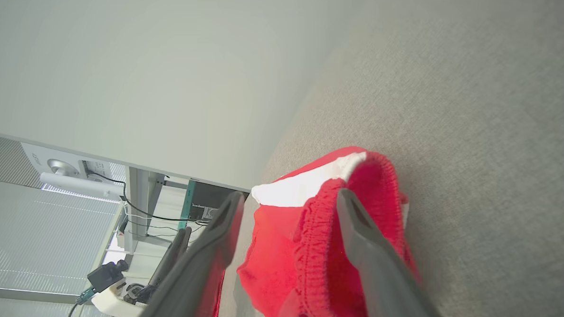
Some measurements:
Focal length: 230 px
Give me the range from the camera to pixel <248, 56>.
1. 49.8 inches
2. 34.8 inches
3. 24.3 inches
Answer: 3
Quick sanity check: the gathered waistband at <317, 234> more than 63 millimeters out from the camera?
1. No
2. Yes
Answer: 2
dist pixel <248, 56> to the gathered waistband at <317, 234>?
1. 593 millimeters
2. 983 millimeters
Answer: 1
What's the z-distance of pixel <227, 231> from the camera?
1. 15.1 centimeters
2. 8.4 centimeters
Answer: 2
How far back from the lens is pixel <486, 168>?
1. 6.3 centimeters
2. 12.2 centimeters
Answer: 2
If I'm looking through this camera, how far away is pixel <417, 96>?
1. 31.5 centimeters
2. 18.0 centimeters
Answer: 2
